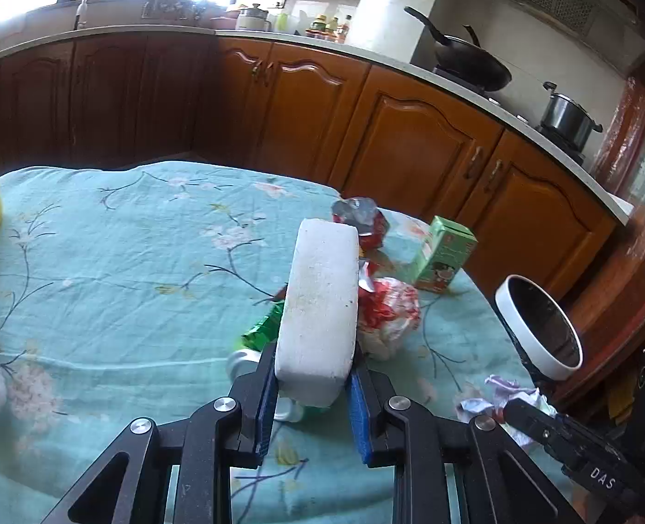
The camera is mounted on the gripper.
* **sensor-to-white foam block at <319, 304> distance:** 11.1cm
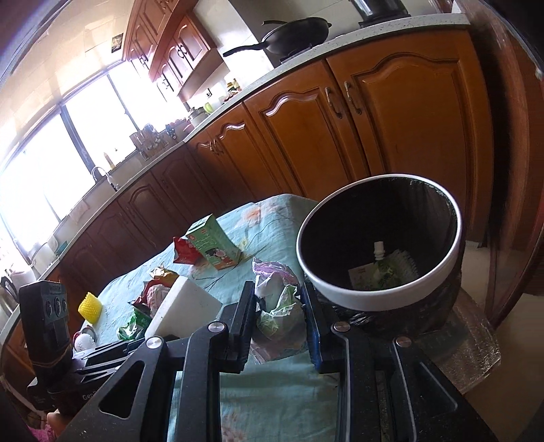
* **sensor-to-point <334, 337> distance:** 7.3cm
